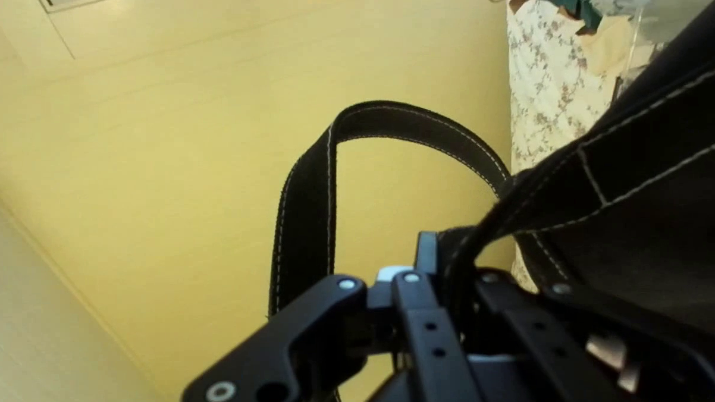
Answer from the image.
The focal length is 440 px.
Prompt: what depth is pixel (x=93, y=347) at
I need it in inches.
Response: ~58.6 inches

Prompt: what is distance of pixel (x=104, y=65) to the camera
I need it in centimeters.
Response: ~112.7 centimeters

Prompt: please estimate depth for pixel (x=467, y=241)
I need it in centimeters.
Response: ~14.1 centimeters

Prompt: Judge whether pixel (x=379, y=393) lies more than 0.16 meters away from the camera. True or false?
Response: false

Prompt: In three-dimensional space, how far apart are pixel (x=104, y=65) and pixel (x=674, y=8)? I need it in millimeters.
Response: ~1198 millimeters

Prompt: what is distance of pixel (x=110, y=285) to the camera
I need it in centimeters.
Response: ~149.3 centimeters

